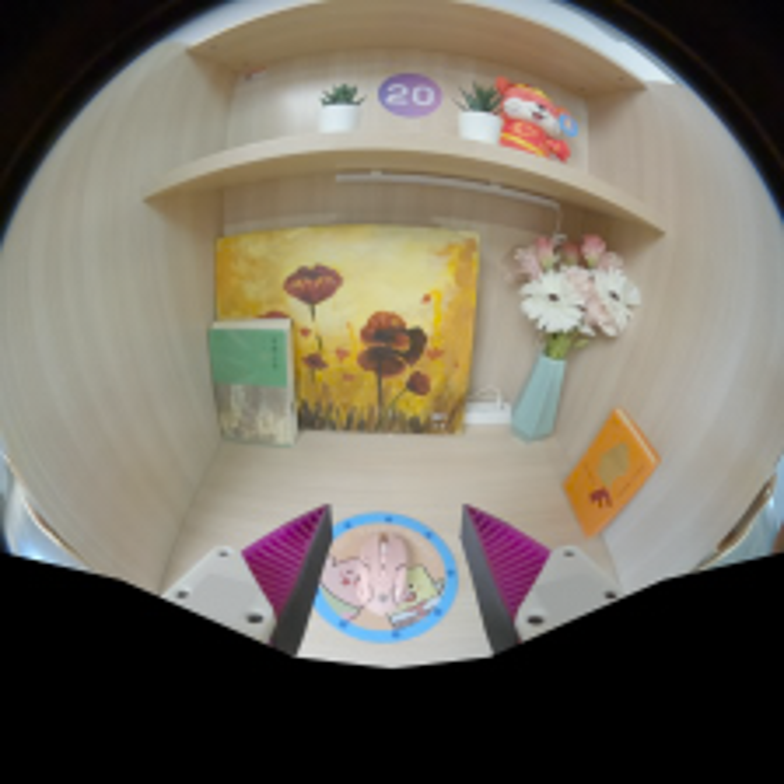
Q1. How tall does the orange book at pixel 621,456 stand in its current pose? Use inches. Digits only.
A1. 7.5

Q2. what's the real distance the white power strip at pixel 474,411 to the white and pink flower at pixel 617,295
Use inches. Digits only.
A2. 15.5

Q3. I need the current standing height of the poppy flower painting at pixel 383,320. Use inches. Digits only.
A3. 15.1

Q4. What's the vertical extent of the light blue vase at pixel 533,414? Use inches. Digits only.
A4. 7.4

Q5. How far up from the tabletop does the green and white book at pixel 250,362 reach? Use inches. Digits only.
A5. 9.1

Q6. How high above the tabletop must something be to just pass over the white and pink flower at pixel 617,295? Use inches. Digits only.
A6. 15.3

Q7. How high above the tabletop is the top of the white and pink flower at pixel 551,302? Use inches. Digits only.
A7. 13.7

